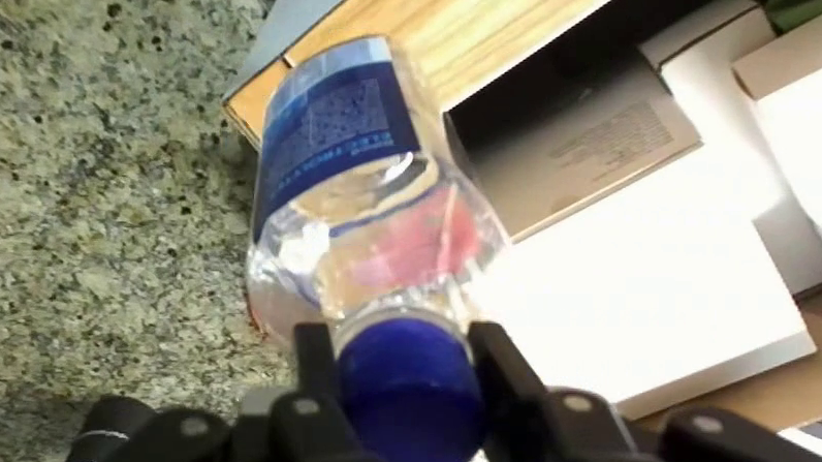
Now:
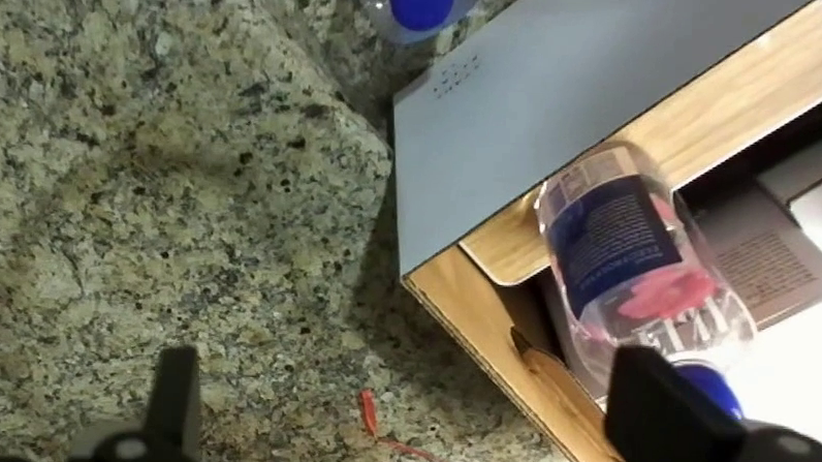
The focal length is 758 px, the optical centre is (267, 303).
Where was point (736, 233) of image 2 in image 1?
[615, 105]
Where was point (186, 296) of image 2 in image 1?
[63, 167]
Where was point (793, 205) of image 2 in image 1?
[664, 71]
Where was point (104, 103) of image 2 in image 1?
out of view
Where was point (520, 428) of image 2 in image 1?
hidden
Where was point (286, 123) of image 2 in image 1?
out of view
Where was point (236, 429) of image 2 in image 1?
[124, 319]
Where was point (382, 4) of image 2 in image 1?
out of view
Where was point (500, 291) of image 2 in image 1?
hidden
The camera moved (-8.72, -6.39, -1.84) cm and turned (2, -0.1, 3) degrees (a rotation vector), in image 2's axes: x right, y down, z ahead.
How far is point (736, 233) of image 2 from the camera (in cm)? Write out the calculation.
In image 1: (615, 105)
Lens distortion: small
Without the rotation = (615, 105) rotated by (-2, 0.1, -3) degrees = (603, 115)
Parallax in x = 603 − 736 = -133 px
Pixels from centre = 603 − 267 = 336 px
Depth = (focal length × move right − pixels from centre × move ahead) / parallax = (758 × (-8.72) − 336 × (-1.84)) / (-133) = (-6609.76 − (-618.24)) / (-133) = -5991.52 / (-133) = 45.0 cm
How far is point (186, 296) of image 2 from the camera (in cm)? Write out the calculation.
In image 1: (63, 167)
Lens distortion: small
Without the rotation = (63, 167) rotated by (-2, 0.1, -3) degrees = (59, 205)
Parallax in x = 59 − 186 = -127 px
Pixels from centre = 59 − 267 = -208 px
Depth = (focal length × move right − pixels from centre × move ahead) / parallax = (758 × (-8.72) − (-208) × (-1.84)) / (-127) = (-6609.76 − 382.72) / (-127) = -6992.48 / (-127) = 55.1 cm
